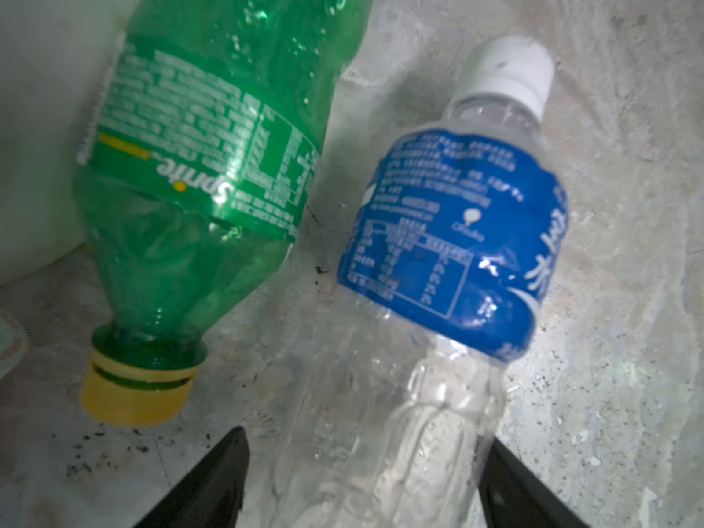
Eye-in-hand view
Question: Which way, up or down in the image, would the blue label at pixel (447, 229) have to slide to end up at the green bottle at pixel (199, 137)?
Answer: up

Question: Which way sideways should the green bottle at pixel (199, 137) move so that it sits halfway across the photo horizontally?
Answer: right

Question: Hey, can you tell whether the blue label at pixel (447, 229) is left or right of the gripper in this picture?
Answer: right

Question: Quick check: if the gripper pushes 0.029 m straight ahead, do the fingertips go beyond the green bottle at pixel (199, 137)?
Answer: Yes

